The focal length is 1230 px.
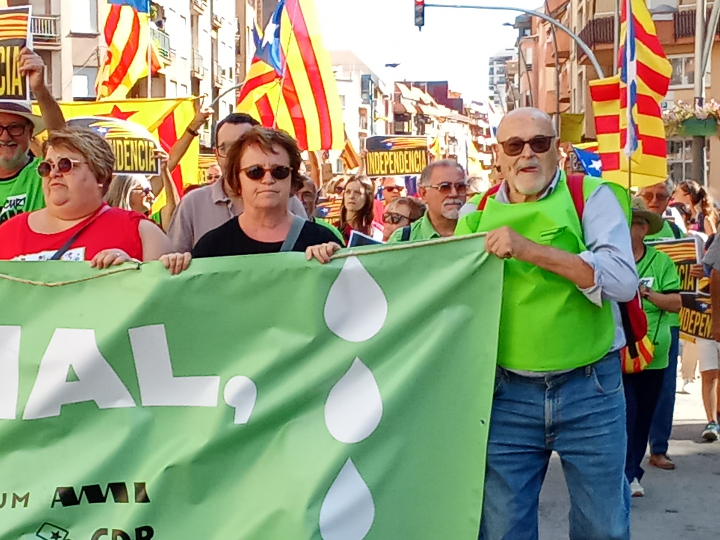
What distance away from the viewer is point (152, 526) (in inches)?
151

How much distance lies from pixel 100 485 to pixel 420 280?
122cm

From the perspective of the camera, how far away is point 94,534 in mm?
3840

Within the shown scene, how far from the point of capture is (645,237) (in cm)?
786

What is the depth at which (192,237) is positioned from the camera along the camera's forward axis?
5.23 meters

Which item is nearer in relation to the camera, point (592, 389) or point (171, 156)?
point (592, 389)

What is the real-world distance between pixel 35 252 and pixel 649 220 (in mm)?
3729

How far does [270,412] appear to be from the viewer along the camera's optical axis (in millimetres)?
3922

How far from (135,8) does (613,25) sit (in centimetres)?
2325

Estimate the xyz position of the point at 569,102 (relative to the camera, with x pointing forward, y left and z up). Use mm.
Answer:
(54781, -9346, 7466)

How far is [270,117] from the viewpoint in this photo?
11.6 metres

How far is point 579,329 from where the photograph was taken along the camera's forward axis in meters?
3.84

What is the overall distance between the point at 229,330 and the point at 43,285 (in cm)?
65

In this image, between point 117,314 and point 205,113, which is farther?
point 205,113

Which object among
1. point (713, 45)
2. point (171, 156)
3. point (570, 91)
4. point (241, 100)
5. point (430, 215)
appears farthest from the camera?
point (570, 91)

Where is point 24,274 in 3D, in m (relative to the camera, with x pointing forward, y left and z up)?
(4.12, 1.12, -0.02)

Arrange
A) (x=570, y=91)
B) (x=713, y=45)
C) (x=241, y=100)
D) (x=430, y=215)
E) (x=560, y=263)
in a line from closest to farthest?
(x=560, y=263) < (x=430, y=215) < (x=241, y=100) < (x=713, y=45) < (x=570, y=91)

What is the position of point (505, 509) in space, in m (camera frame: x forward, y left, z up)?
(3.95, -0.47, -0.77)

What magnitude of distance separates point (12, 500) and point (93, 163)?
115cm

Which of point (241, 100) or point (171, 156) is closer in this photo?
point (171, 156)

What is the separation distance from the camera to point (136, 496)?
3.88 m

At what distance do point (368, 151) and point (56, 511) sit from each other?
41.4ft

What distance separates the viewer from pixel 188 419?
13.0 ft
